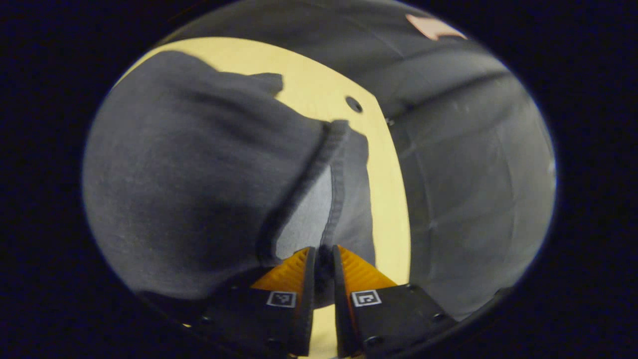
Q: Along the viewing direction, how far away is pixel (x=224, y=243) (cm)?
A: 8.3
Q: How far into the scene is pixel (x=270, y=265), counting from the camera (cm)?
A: 9.7
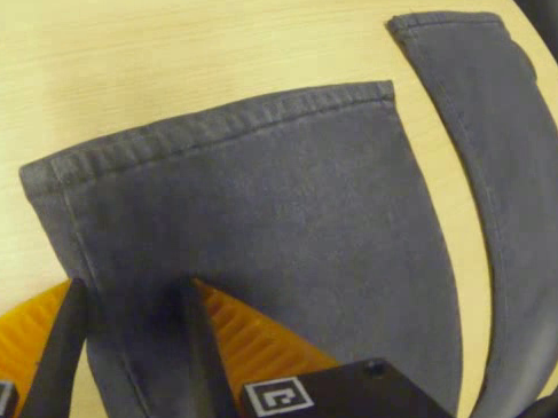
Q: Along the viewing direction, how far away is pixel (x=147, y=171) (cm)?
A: 16.5
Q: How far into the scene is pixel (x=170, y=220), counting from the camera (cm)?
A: 16.6
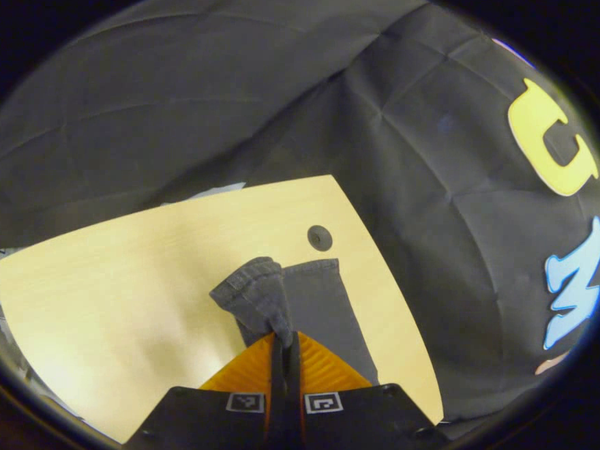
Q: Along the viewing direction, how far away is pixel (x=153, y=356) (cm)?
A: 18.6
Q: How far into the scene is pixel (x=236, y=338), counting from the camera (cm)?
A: 25.0
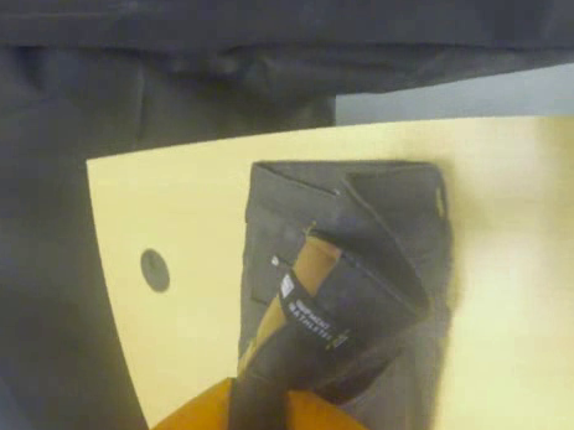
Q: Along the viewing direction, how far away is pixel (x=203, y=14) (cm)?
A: 47.9
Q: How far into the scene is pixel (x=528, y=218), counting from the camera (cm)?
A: 20.2
